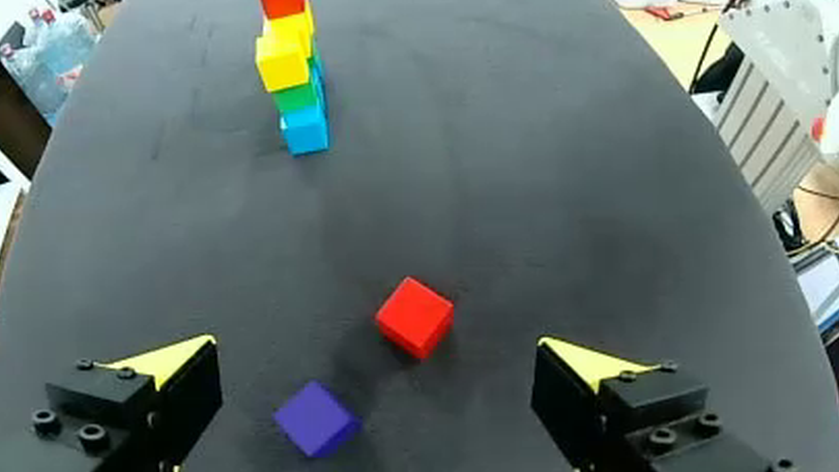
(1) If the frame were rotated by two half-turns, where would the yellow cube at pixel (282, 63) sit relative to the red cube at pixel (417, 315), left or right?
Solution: left
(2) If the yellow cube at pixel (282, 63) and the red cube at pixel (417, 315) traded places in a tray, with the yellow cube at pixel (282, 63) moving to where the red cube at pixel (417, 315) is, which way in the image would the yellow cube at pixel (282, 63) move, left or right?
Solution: right
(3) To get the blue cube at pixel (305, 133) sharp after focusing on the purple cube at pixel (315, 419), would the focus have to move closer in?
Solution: no
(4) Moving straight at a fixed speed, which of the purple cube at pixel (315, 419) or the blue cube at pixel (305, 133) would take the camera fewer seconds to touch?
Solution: the purple cube
